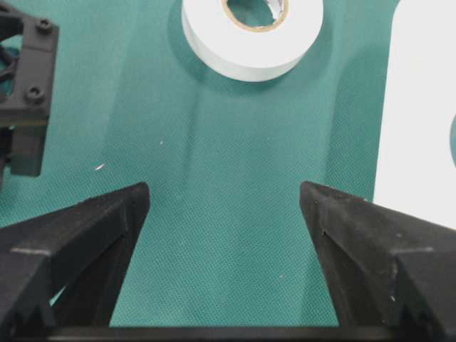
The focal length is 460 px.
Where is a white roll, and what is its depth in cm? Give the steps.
Pixel: (251, 32)
Edges: (187, 40), (314, 40)
Apparent span = 314 - 187 = 127 px
Physical span ≈ 6.8 cm
Distance = focal length × physical span / apparent span = 460 × 6.8 / 127 = 24.6 cm
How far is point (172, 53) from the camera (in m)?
0.25
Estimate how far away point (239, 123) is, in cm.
25.1
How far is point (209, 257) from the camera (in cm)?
23.3
